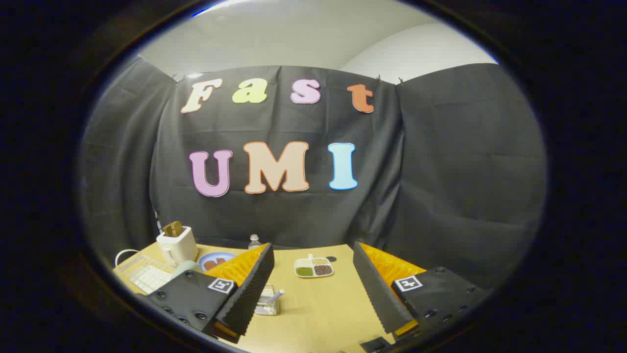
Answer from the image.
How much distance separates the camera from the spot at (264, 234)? 88.8 cm
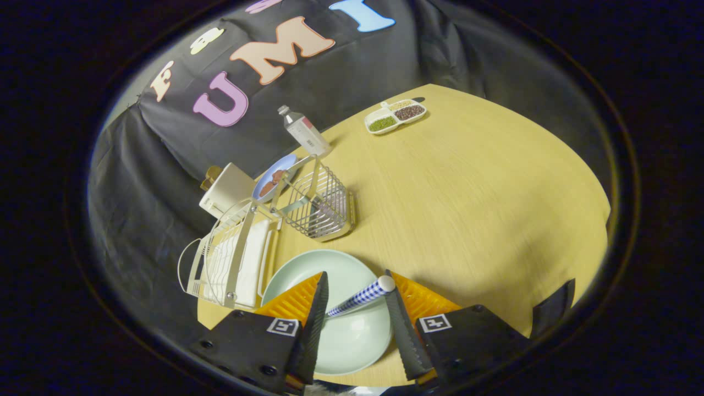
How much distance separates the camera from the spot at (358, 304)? 12.4 cm
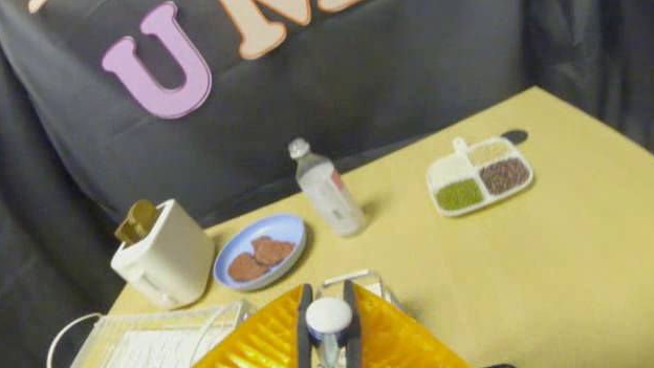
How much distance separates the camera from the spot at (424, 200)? 55.7 cm
